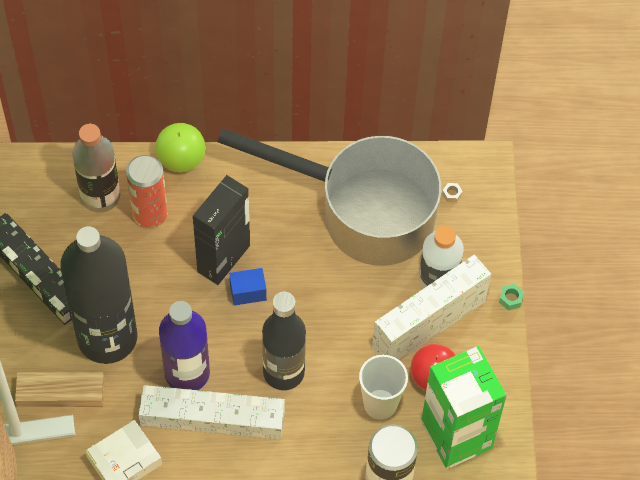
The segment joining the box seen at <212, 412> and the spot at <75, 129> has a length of 87 cm.
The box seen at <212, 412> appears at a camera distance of 268 cm.
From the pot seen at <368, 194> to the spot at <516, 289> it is 27 cm.
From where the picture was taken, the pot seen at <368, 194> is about 289 cm away.
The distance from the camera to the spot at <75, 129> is 338 cm.
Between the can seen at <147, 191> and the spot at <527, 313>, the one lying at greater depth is the spot at <527, 313>.
